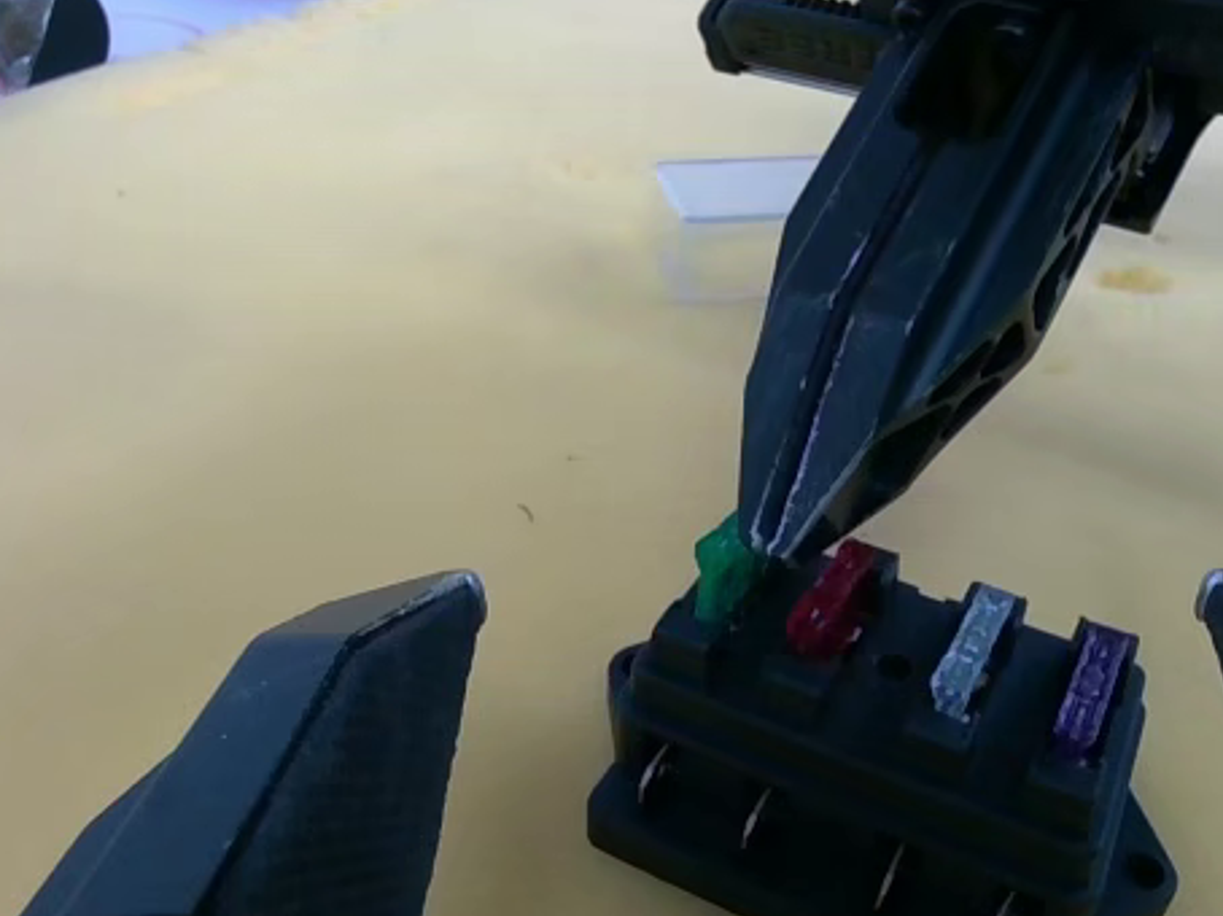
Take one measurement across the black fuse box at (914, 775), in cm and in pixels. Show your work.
Actual span ≈ 7.8 cm
Edge pixels: (634, 646), (1172, 894)
Span in the image = √((1172 - 634)² + (894 - 646)²) = 592 px
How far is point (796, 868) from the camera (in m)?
0.14
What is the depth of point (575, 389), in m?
0.23
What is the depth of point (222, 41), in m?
0.40
